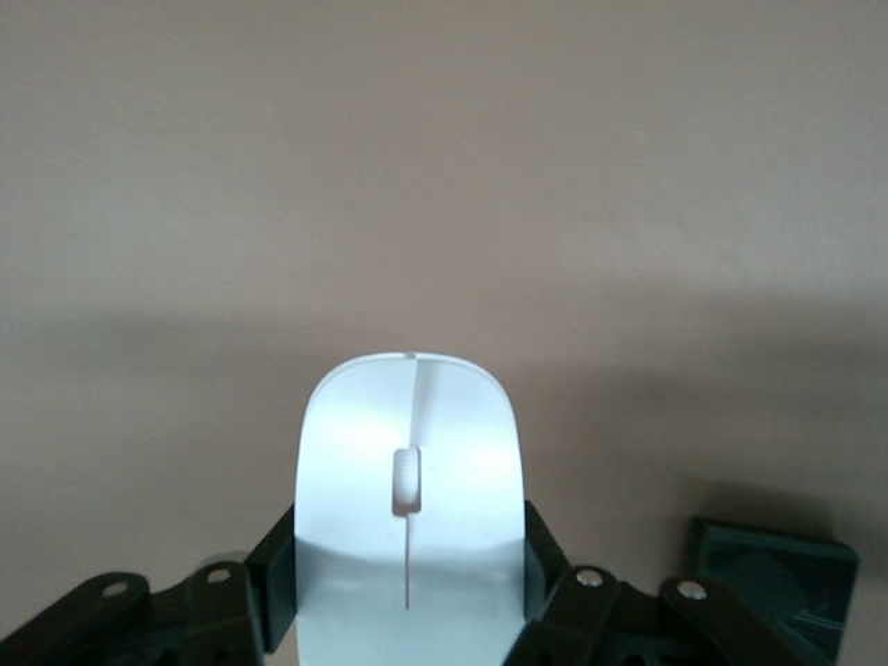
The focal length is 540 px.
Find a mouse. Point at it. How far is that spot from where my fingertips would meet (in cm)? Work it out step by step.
Where the fingertips would meet: pixel (414, 542), depth ≈ 16.4 cm
Mouse: pixel (408, 519), depth ≈ 12.5 cm
Forward = object depth - fingertip depth = 12.5 - 16.4 = -3.9 cm
Right of the fingertips ≈ 0.1 cm
Down from the fingertips ≈ -2.0 cm
Straight-line distance = √(forward² + right² + down²) = √((-3.9)² + 0.1² + (-2.0)²) = 4.4 cm
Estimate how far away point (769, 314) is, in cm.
25.1
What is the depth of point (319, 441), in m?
0.128
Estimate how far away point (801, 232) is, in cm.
24.7
